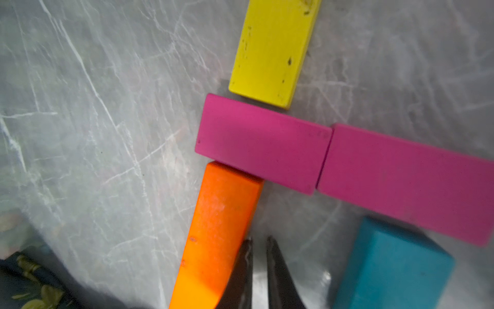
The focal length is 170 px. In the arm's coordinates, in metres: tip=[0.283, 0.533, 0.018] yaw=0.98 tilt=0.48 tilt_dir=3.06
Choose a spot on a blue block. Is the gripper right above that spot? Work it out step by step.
Blue block: at (393, 267)
Going straight down, the gripper lands at: (255, 247)
Gap right in the picture ~ 0.059 m
Gap up in the picture ~ 0.008 m, ignoring height (the point only appears below the landing spot because of the viewpoint)
Picture right, in the arm's axes = (cos(yaw), sin(yaw)) = (cos(0.98), sin(0.98)) = (0.557, 0.830)
Picture up, in the arm's axes = (-sin(yaw), cos(yaw)) = (-0.830, 0.557)
Move = gap right * picture right + gap up * picture up = 0.059 * (0.557, 0.830) + 0.008 * (-0.830, 0.557) = (0.026, 0.053) m
Goal = tip + move = (0.283, 0.533) + (0.026, 0.053) = (0.309, 0.586) m
Distance to move = sqrt(0.026**2 + 0.053**2) = 0.059 m
Lined up (within 0.02 m)? 0.059 >= 0.02, so no
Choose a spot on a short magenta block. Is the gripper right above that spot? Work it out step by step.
Short magenta block: at (261, 144)
Going straight down, the gripper lands at: (255, 247)
Gap right in the picture ~ 0.007 m
Gap up in the picture ~ 0.054 m
Picture right, in the arm's axes = (cos(yaw), sin(yaw)) = (cos(0.98), sin(0.98)) = (0.557, 0.830)
Picture up, in the arm's axes = (-sin(yaw), cos(yaw)) = (-0.830, 0.557)
Move = gap right * picture right + gap up * picture up = 0.007 * (0.557, 0.830) + 0.054 * (-0.830, 0.557) = (-0.041, 0.036) m
Goal = tip + move = (0.283, 0.533) + (-0.041, 0.036) = (0.242, 0.569) m
Distance to move = sqrt((-0.041)**2 + 0.036**2) = 0.055 m
Lined up (within 0.02 m)? 0.055 >= 0.02, so no
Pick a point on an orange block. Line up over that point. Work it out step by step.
Orange block: at (219, 234)
Going straight down, the gripper lands at: (255, 247)
Gap right in the picture ~ -0.015 m
Gap up in the picture ~ 0.012 m
Picture right, in the arm's axes = (cos(yaw), sin(yaw)) = (cos(0.98), sin(0.98)) = (0.557, 0.830)
Picture up, in the arm's axes = (-sin(yaw), cos(yaw)) = (-0.830, 0.557)
Move = gap right * picture right + gap up * picture up = -0.015 * (0.557, 0.830) + 0.012 * (-0.830, 0.557) = (-0.018, -0.006) m
Goal = tip + move = (0.283, 0.533) + (-0.018, -0.006) = (0.265, 0.527) m
Distance to move = sqrt((-0.018)**2 + (-0.006)**2) = 0.019 m
Lined up to begin with (within 0.02 m)? 0.019 < 0.02, so yes
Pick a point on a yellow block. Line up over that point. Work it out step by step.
Yellow block: at (273, 50)
Going straight down, the gripper lands at: (255, 247)
Gap right in the picture ~ 0.011 m
Gap up in the picture ~ 0.092 m
Picture right, in the arm's axes = (cos(yaw), sin(yaw)) = (cos(0.98), sin(0.98)) = (0.557, 0.830)
Picture up, in the arm's axes = (-sin(yaw), cos(yaw)) = (-0.830, 0.557)
Move = gap right * picture right + gap up * picture up = 0.011 * (0.557, 0.830) + 0.092 * (-0.830, 0.557) = (-0.070, 0.060) m
Goal = tip + move = (0.283, 0.533) + (-0.070, 0.060) = (0.213, 0.593) m
Distance to move = sqrt((-0.070)**2 + 0.060**2) = 0.092 m
Lined up to begin with (within 0.02 m)? 0.092 >= 0.02, so no
